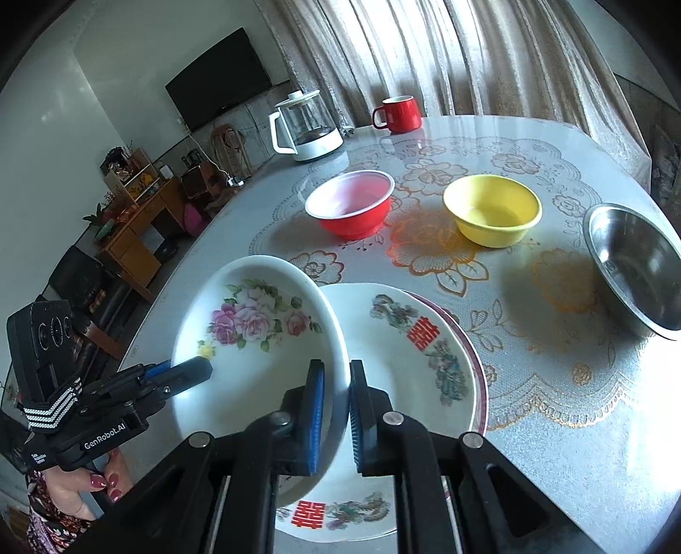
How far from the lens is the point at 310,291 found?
0.125 meters

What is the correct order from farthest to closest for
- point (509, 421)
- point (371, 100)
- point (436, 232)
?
point (371, 100) → point (436, 232) → point (509, 421)

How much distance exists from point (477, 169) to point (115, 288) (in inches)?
111.67

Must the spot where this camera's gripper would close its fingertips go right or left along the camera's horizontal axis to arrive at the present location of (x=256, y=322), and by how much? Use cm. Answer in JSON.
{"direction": "left", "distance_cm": 5.1}

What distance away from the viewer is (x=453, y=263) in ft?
0.829

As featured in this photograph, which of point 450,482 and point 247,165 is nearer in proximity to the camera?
point 450,482

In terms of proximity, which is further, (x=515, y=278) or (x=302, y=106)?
(x=302, y=106)

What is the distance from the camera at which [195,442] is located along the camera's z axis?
0.063m

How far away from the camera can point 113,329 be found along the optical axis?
6.204 ft

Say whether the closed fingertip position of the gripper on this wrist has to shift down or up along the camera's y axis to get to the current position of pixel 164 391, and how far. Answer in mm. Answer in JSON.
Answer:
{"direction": "down", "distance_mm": 25}

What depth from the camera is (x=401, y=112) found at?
1.616 feet

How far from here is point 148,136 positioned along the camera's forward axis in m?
1.963

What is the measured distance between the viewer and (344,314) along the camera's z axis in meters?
0.215

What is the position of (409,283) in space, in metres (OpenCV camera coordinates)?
(0.076, -0.014, 0.257)

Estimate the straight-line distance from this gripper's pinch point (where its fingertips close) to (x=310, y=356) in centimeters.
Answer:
1.7

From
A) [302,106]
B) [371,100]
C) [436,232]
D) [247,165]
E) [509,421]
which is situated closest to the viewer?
[509,421]

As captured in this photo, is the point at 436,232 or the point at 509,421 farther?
the point at 436,232

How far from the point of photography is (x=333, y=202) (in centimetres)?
35.0

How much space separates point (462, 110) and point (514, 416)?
1833 millimetres

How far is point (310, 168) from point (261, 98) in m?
1.716

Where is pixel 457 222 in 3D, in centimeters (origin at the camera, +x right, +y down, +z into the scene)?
(13.4, -8.1, 25.5)

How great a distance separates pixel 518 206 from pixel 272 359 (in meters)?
0.311

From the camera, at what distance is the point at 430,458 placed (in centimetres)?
5.8

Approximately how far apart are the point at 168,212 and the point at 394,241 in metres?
3.019

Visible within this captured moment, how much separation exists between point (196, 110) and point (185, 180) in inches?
30.67

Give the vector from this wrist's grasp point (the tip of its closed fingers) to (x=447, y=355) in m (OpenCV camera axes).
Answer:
(0.073, 0.002, 0.030)

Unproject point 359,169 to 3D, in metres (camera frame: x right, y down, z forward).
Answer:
(0.048, -0.248, 0.464)
